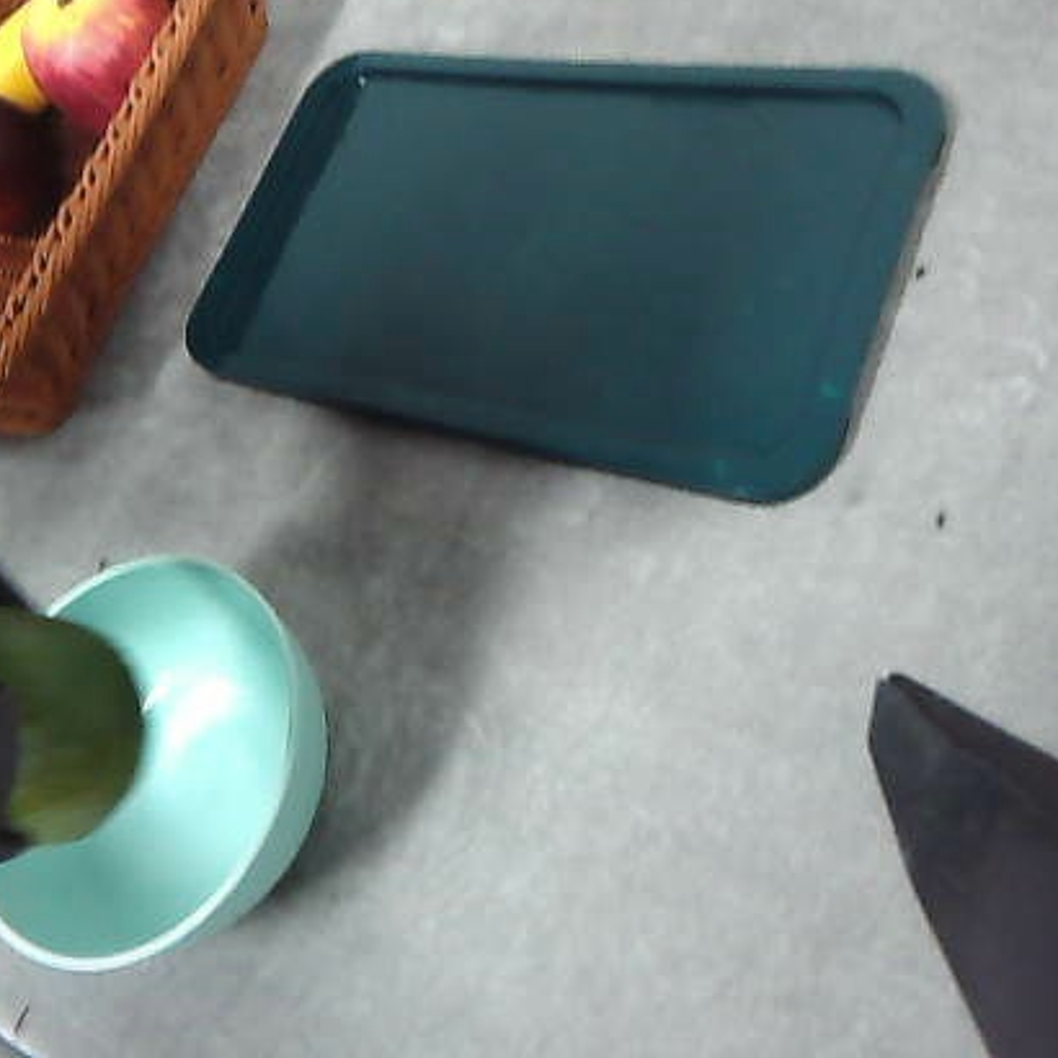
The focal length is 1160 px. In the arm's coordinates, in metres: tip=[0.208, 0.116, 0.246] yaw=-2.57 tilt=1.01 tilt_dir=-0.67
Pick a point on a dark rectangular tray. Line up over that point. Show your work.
Dark rectangular tray: at (589, 259)
Where the gripper would land: (835, 982)
Gap right in the picture ≈ -0.044 m
Gap up in the picture ≈ 0.237 m
Picture right, in the arm's axes = (cos(yaw), sin(yaw)) = (cos(-2.57), sin(-2.57)) = (-0.841, -0.541)
Picture up, in the arm's axes = (-sin(yaw), cos(yaw)) = (0.541, -0.841)
Move = gap right · picture right + gap up · picture up = -0.044 · (-0.841, -0.541) + 0.237 · (0.541, -0.841) = (0.165, -0.176) m
Goal = tip + move = (0.208, 0.116) + (0.165, -0.176) = (0.373, -0.060) m
Distance to move = √(0.165² + (-0.176)²) = 0.241 m
Lined up already (within 0.02 m)? 0.241 ≥ 0.02, so no
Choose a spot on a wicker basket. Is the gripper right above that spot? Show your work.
Wicker basket: at (140, 156)
Where the gripper would land: (835, 982)
Gap right in the picture ≈ -0.219 m
Gap up in the picture ≈ 0.317 m
Picture right, in the arm's axes = (cos(yaw), sin(yaw)) = (cos(-2.57), sin(-2.57)) = (-0.841, -0.541)
Picture up, in the arm's axes = (-sin(yaw), cos(yaw)) = (0.541, -0.841)
Move = gap right · picture right + gap up · picture up = -0.219 · (-0.841, -0.541) + 0.317 · (0.541, -0.841) = (0.356, -0.148) m
Goal = tip + move = (0.208, 0.116) + (0.356, -0.148) = (0.564, -0.032) m
Distance to move = √(0.356² + (-0.148)²) = 0.386 m
Lined up (within 0.02 m)? 0.386 ≥ 0.02, so no
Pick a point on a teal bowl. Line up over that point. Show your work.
Teal bowl: at (205, 775)
Where the gripper would land: (835, 982)
Gap right in the picture ≈ -0.192 m
Gap up in the picture ≈ 0.070 m
Picture right, in the arm's axes = (cos(yaw), sin(yaw)) = (cos(-2.57), sin(-2.57)) = (-0.841, -0.541)
Picture up, in the arm's axes = (-sin(yaw), cos(yaw)) = (0.541, -0.841)
Move = gap right · picture right + gap up · picture up = -0.192 · (-0.841, -0.541) + 0.070 · (0.541, -0.841) = (0.199, 0.045) m
Goal = tip + move = (0.208, 0.116) + (0.199, 0.045) = (0.407, 0.161) m
Distance to move = √(0.199² + 0.045²) = 0.204 m
Lined up already (within 0.02 m)? 0.204 ≥ 0.02, so no
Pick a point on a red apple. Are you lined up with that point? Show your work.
Red apple: at (96, 39)
Where the gripper would land: (835, 982)
Gap right in the picture ≈ -0.227 m
Gap up in the picture ≈ 0.361 m
Picture right, in the arm's axes = (cos(yaw), sin(yaw)) = (cos(-2.57), sin(-2.57)) = (-0.841, -0.541)
Picture up, in the arm's axes = (-sin(yaw), cos(yaw)) = (0.541, -0.841)
Move = gap right · picture right + gap up · picture up = -0.227 · (-0.841, -0.541) + 0.361 · (0.541, -0.841) = (0.386, -0.181) m
Goal = tip + move = (0.208, 0.116) + (0.386, -0.181) = (0.594, -0.065) m
Distance to move = √(0.386² + (-0.181)²) = 0.426 m
Lined up (within 0.02 m)? 0.426 ≥ 0.02, so no
